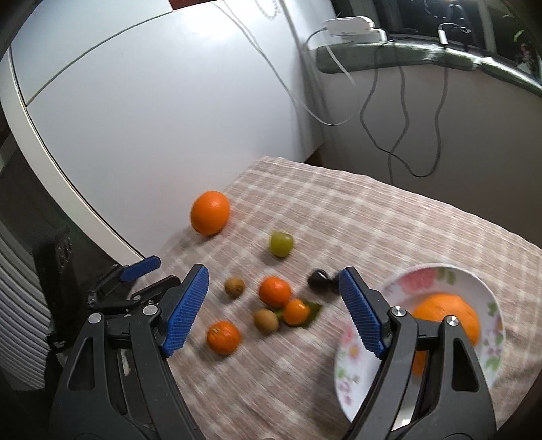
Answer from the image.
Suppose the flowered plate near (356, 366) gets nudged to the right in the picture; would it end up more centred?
no
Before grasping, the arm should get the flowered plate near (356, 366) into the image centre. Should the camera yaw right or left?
right
